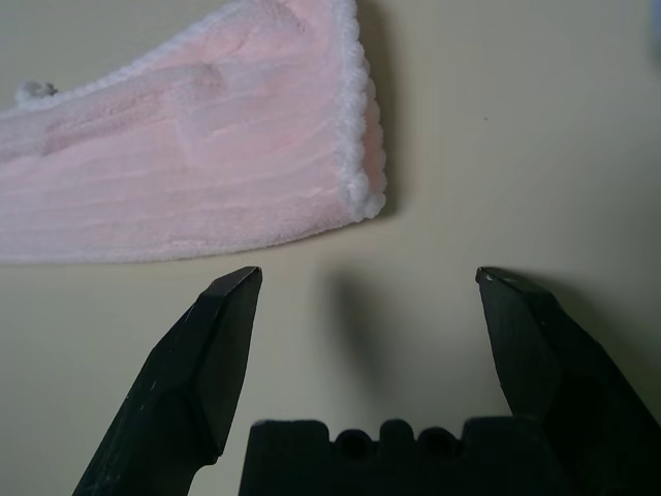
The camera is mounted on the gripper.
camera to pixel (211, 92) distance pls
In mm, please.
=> Roughly 193 mm.
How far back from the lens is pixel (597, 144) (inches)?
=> Approximately 4.9 in.
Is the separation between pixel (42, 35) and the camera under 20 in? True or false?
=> True.
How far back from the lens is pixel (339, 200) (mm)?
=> About 154 mm.
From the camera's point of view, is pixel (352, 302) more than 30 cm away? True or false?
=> False.
